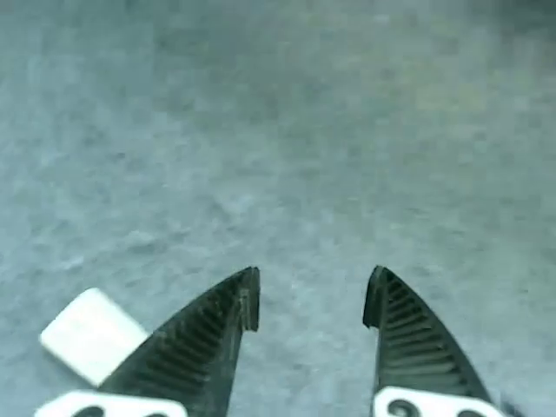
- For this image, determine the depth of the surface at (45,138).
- 21.0 centimetres
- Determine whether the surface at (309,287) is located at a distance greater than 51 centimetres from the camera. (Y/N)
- N
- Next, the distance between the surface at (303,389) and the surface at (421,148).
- 15.2 centimetres
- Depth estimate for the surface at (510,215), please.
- 22.3 centimetres
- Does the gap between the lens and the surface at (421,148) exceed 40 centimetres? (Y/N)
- N
